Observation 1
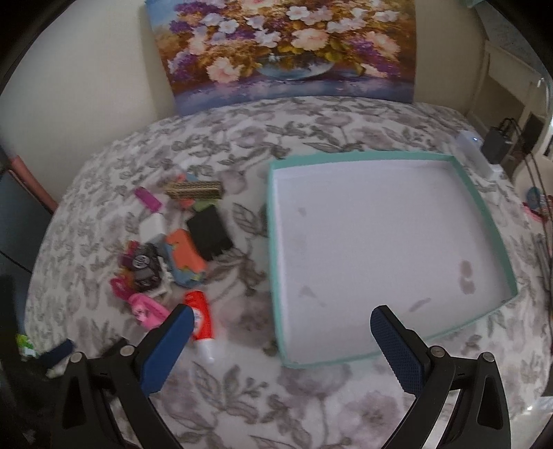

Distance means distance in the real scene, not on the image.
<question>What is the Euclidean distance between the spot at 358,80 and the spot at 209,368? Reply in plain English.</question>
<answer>Roughly 22.6 inches in a straight line.</answer>
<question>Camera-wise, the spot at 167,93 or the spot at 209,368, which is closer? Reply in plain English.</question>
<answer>It looks like the spot at 209,368 is nearer.</answer>
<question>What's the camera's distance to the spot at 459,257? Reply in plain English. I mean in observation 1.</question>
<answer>The camera is 7.5 inches from the spot at 459,257.</answer>
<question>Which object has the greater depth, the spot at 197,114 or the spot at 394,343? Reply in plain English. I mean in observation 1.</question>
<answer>The spot at 197,114 is the more distant one.</answer>
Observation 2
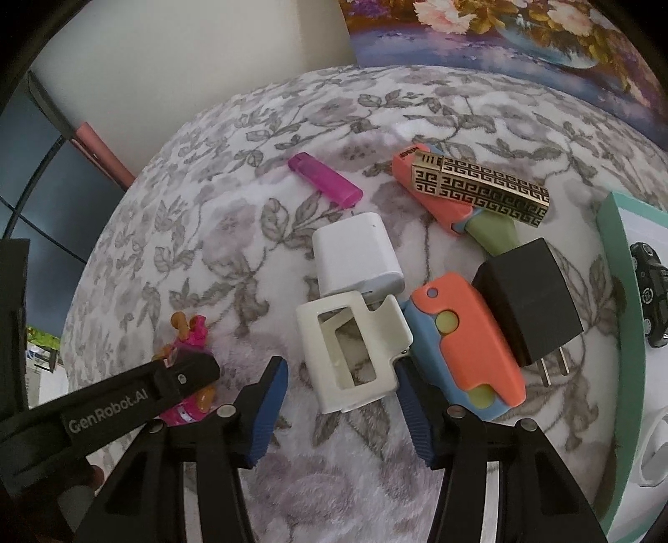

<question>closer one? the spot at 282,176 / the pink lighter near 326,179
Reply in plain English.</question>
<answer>Closer: the pink lighter near 326,179</answer>
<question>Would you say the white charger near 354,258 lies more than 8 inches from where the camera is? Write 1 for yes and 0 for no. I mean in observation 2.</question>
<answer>0</answer>
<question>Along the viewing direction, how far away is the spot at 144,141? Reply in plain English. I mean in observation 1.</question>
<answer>Close to 17.0 inches.</answer>
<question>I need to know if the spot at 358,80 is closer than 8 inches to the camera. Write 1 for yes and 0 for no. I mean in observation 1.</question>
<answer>0</answer>
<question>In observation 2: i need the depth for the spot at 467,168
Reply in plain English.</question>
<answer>Roughly 4.4 inches.</answer>
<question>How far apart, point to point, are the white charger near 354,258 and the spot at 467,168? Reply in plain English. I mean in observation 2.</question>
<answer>Straight line: 3.1 inches.</answer>
